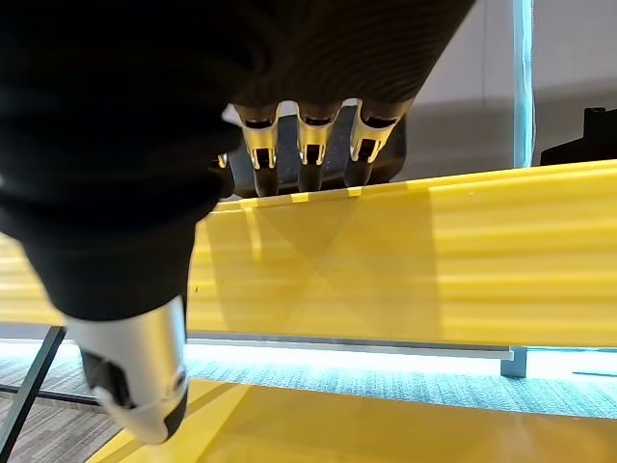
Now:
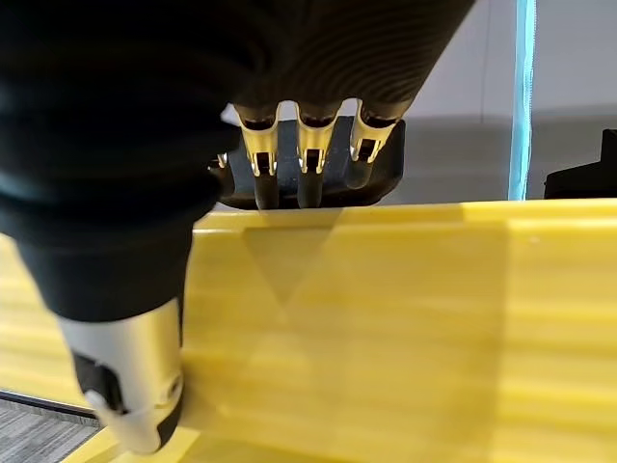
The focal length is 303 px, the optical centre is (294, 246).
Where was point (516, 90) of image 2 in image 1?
[516, 71]
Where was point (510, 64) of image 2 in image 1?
[509, 46]
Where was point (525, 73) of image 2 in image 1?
[525, 55]
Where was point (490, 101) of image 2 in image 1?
[491, 84]
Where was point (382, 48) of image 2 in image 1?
on the gripper
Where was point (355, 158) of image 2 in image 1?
on the gripper
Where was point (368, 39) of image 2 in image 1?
on the gripper
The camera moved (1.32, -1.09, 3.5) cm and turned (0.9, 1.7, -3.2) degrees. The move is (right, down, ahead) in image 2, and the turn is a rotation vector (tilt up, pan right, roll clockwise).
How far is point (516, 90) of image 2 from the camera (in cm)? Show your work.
Match in image 1: (516, 71)
Lens distortion: small
Without the rotation = (516, 71) rotated by (-0.9, -1.7, 3.2) degrees = (510, 93)
Shift in x = 510 - 516 = -6 px, too small to triangulate
Estimated depth ≈ 63.8 cm
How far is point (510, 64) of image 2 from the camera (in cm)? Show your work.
Match in image 1: (509, 46)
Lens distortion: small
Without the rotation = (509, 46) rotated by (-0.9, -1.7, 3.2) degrees = (504, 68)
Shift in x = 504 - 510 = -6 px, too small to triangulate
Estimated depth ≈ 63.5 cm
